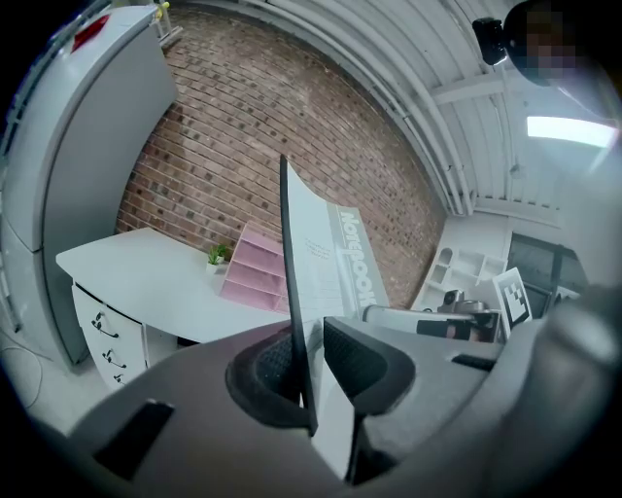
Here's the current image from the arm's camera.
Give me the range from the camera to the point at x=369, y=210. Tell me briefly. Roughly 45.9 inches.
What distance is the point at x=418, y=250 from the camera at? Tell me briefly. 67.2 inches, roughly.
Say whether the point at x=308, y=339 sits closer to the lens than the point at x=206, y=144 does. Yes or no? yes
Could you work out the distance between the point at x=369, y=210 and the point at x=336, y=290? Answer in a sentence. I'd say 46.5 inches.
